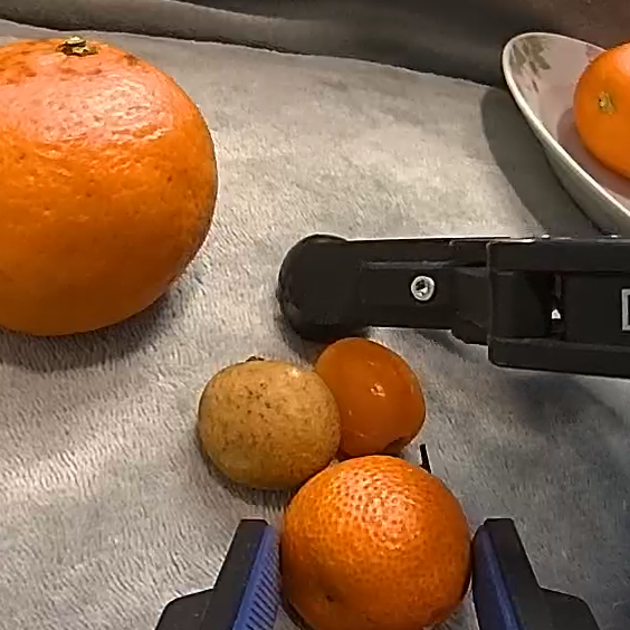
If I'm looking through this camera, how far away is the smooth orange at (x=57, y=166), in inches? 4.4 in
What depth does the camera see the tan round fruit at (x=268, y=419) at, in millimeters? 131 mm
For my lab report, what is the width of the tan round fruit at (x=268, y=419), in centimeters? 2.9 cm
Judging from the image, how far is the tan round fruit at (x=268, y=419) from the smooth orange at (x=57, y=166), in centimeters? 6.3 cm
